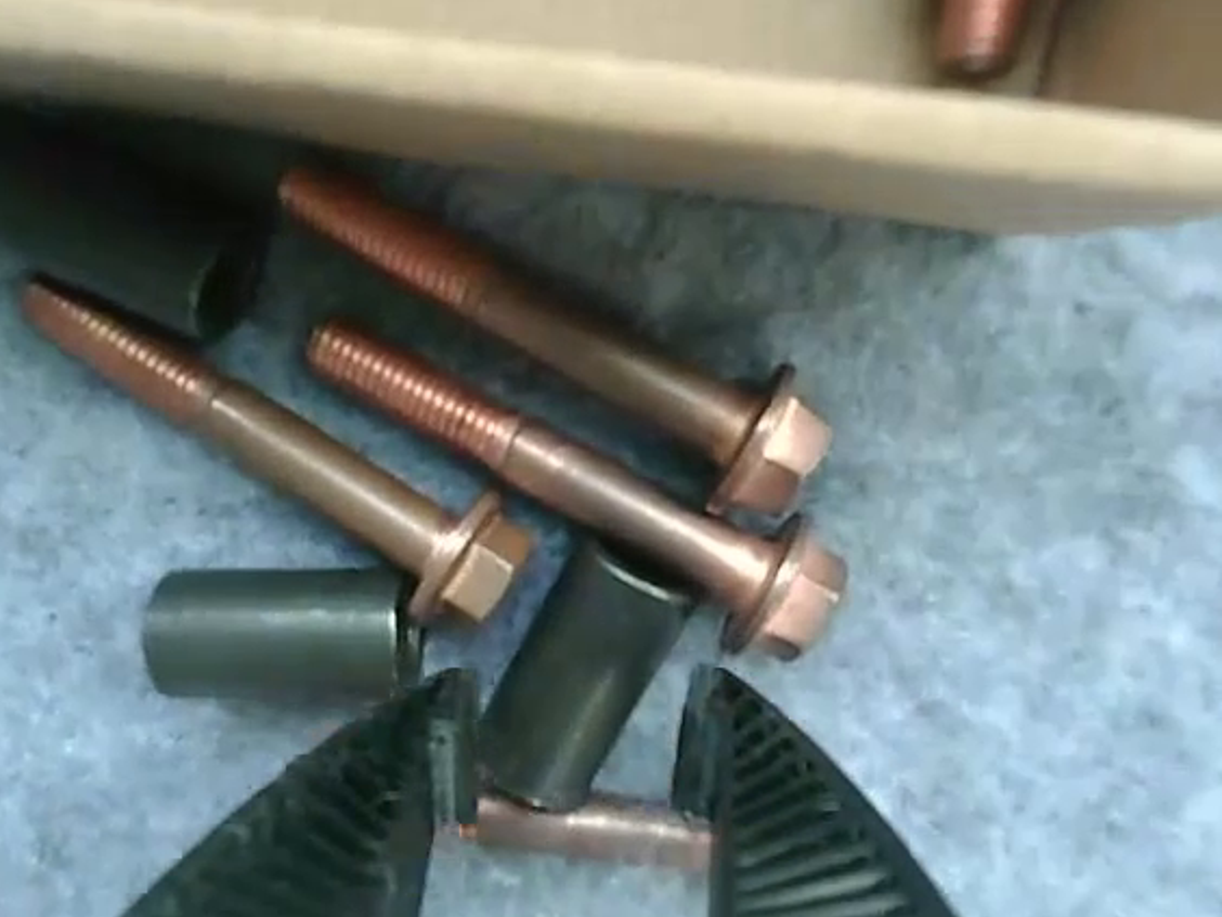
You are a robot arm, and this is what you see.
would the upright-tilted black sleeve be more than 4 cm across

nope

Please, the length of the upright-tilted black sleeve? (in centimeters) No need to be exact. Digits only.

4

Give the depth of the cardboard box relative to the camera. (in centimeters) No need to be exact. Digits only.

8

